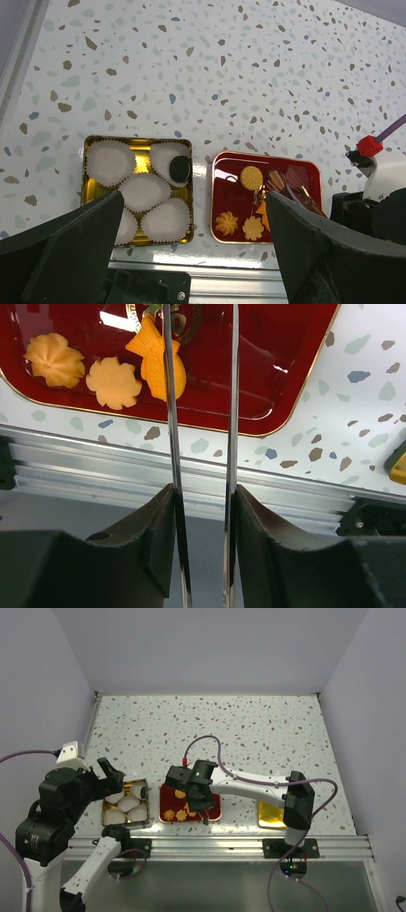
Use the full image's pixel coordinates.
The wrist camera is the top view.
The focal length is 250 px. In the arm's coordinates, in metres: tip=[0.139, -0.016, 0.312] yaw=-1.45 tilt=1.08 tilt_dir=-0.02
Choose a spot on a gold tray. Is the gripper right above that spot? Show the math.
Gold tray: pixel (145, 162)
Spot straight below the gripper: (157, 204)
Gap right in the image: about -0.023 m
Gap up in the image: about 0.069 m
Image right, in the arm's axes = (cos(yaw), sin(yaw)) = (cos(-1.45), sin(-1.45)) = (0.121, -0.993)
Image up, in the arm's axes = (-sin(yaw), cos(yaw)) = (0.993, 0.121)
Move = gap right * image right + gap up * image up = -0.023 * (0.121, -0.993) + 0.069 * (0.993, 0.121) = (0.066, 0.031) m
New position = tip + move = (0.139, -0.016) + (0.066, 0.031) = (0.205, 0.015) m
Length of the move = sqrt(0.066^2 + 0.031^2) = 0.073 m
Lined up (within 0.02 m)? 0.073 >= 0.02, so no
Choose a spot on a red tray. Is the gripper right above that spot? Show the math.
Red tray: pixel (239, 210)
Spot straight below the gripper: (157, 204)
Gap right in the image: about 0.157 m
Gap up in the image: about -0.010 m
Image right, in the arm's axes = (cos(yaw), sin(yaw)) = (cos(-1.45), sin(-1.45)) = (0.121, -0.993)
Image up, in the arm's axes = (-sin(yaw), cos(yaw)) = (0.993, 0.121)
Move = gap right * image right + gap up * image up = 0.157 * (0.121, -0.993) + (-0.010) * (0.993, 0.121) = (0.009, -0.157) m
New position = tip + move = (0.139, -0.016) + (0.009, -0.157) = (0.148, -0.173) m
Length of the move = sqrt(0.009^2 + (-0.157)^2) = 0.157 m
Lined up (within 0.02 m)? 0.157 >= 0.02, so no
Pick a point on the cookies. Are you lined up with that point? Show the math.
Cookies: pixel (252, 178)
Spot straight below the gripper: (157, 204)
Gap right in the image: about 0.182 m
Gap up in the image: about 0.052 m
Image right, in the arm's axes = (cos(yaw), sin(yaw)) = (cos(-1.45), sin(-1.45)) = (0.121, -0.993)
Image up, in the arm's axes = (-sin(yaw), cos(yaw)) = (0.993, 0.121)
Move = gap right * image right + gap up * image up = 0.182 * (0.121, -0.993) + 0.052 * (0.993, 0.121) = (0.074, -0.174) m
New position = tip + move = (0.139, -0.016) + (0.074, -0.174) = (0.213, -0.190) m
Length of the move = sqrt(0.074^2 + (-0.174)^2) = 0.189 m
Lined up (within 0.02 m)? 0.189 >= 0.02, so no
